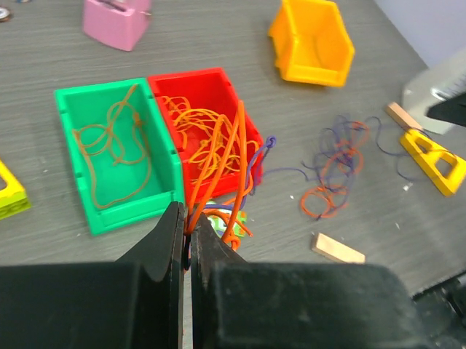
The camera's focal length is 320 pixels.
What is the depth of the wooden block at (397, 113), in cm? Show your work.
True span: about 6.8 cm
Edges: (388, 105), (414, 129)
Span in pixels = sqrt((414 - 388)^2 + (129 - 105)^2) = 35 px
Depth = focal length * true span / span in pixels = 320 * 6.8 / 35 = 62.2 cm
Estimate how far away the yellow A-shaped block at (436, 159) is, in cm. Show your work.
True span: about 12.8 cm
Edges: (408, 131), (460, 183)
Span in pixels = sqrt((460 - 408)^2 + (183 - 131)^2) = 74 px
Depth = focal length * true span / span in pixels = 320 * 12.8 / 74 = 55.4 cm
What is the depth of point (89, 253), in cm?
38.8
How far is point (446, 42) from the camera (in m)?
0.736
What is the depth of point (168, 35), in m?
0.594
